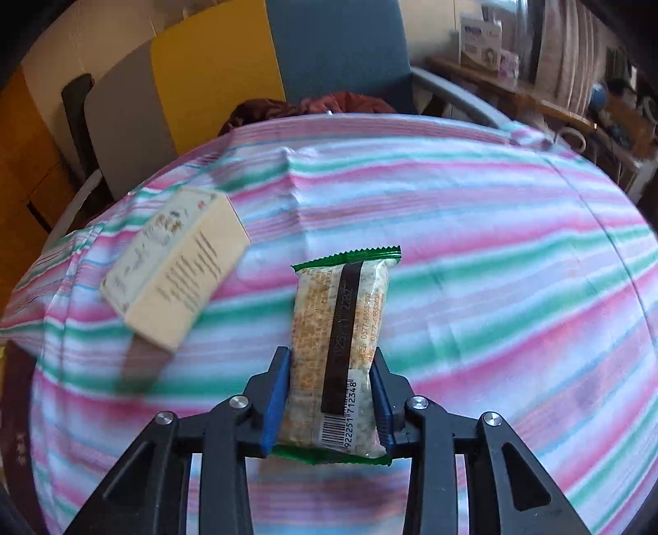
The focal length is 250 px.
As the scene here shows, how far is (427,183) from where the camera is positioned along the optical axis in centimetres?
18.9

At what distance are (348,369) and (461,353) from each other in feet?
0.218

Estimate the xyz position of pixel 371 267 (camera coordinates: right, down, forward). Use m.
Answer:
(0.021, -0.010, 0.118)

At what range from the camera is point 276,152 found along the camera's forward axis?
222mm

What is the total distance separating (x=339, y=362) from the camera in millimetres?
100

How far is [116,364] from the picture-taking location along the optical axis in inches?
5.36

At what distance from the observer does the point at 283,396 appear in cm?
9.5

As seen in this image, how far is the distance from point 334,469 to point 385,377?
0.054 meters

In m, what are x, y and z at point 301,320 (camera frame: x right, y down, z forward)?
(-0.012, 0.016, 0.118)

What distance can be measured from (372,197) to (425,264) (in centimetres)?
7.1

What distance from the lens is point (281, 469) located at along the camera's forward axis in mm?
98

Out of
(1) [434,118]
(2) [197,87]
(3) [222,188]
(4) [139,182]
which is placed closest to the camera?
(3) [222,188]

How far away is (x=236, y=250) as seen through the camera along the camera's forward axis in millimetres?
158

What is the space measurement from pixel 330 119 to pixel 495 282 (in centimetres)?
24.5

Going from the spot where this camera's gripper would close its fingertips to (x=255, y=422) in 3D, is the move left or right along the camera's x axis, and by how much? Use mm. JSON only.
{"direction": "left", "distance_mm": 25}

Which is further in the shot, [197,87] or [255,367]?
[197,87]

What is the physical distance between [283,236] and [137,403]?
0.159 meters

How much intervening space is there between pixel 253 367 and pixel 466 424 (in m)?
0.108

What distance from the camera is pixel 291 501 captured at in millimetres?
88

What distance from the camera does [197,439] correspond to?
0.203ft

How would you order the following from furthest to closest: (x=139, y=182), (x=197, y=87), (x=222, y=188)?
(x=139, y=182) > (x=197, y=87) > (x=222, y=188)

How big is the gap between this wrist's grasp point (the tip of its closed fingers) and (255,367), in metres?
0.041

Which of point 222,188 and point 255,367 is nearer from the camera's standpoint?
point 255,367

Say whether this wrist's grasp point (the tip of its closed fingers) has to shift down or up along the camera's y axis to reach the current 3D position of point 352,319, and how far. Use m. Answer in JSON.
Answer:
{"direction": "up", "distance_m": 0.023}

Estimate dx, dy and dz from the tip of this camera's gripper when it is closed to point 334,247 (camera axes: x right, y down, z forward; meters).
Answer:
(0.004, -0.063, 0.035)

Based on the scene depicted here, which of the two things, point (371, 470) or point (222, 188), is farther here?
point (222, 188)

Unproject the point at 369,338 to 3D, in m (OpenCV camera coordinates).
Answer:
(0.017, 0.021, 0.101)
